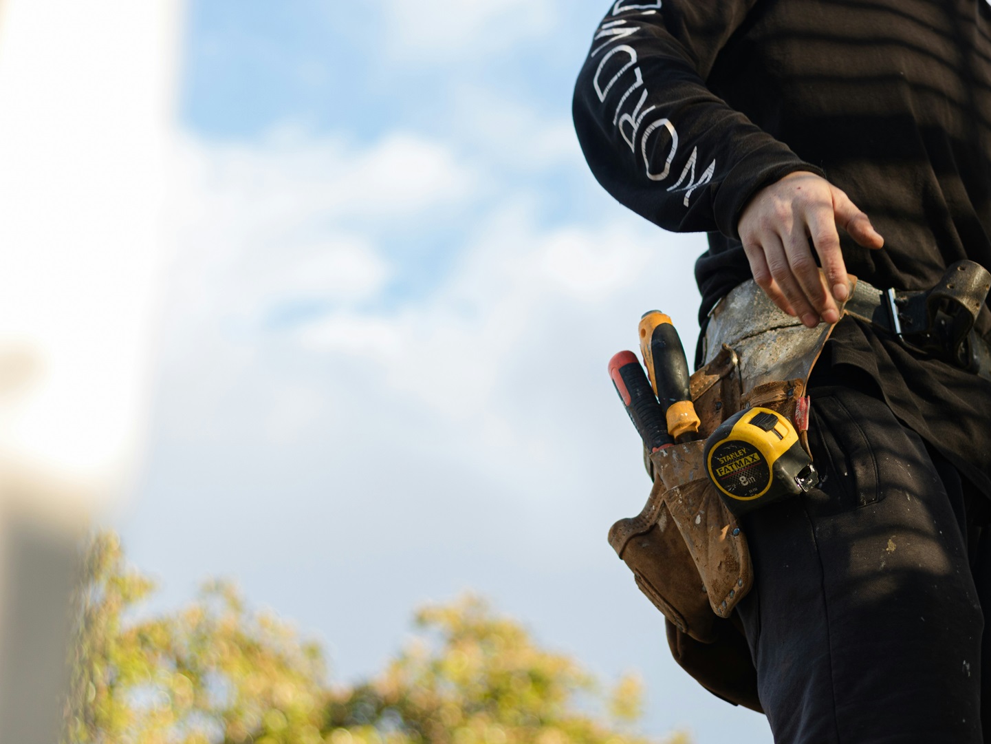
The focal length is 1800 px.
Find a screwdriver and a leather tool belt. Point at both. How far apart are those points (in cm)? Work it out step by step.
Screwdriver: pixel (668, 374), depth ~ 141.3 cm
Leather tool belt: pixel (776, 380), depth ~ 135.7 cm
Offset in the image plane ~ 8.0 cm
Depth offset = 141.3 - 135.7 = 5.6 cm
Total distance = sqrt(offset in the image plane**2 + depth offset**2) = sqrt(8.0**2 + 5.6**2) = 9.8 cm
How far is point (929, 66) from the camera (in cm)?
154.4
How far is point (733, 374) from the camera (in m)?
1.416
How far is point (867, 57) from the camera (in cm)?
151.3
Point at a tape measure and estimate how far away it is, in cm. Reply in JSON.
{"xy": [758, 460], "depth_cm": 127.7}
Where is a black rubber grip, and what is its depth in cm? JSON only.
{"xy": [639, 399], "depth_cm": 144.0}
